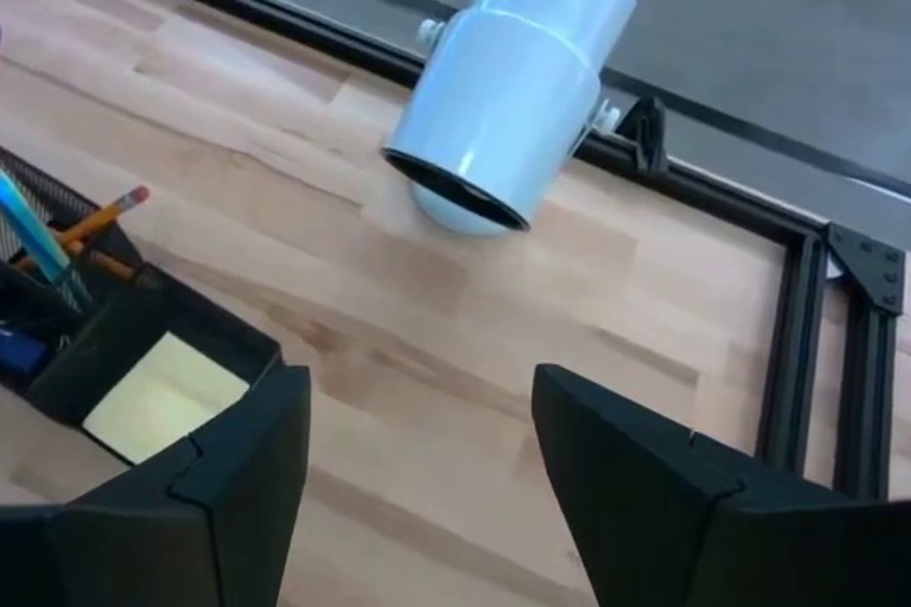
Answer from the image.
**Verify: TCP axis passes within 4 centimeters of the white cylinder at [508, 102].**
No

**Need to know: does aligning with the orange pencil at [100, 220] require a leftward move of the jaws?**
Yes

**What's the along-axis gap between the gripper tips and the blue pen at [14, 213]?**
About 19.8 centimeters

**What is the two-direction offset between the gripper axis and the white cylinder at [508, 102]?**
Right 5.9 centimeters; up 5.3 centimeters

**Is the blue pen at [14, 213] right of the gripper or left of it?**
Left

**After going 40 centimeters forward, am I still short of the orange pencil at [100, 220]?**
No

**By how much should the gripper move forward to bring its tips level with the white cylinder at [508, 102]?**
About 22.5 centimeters

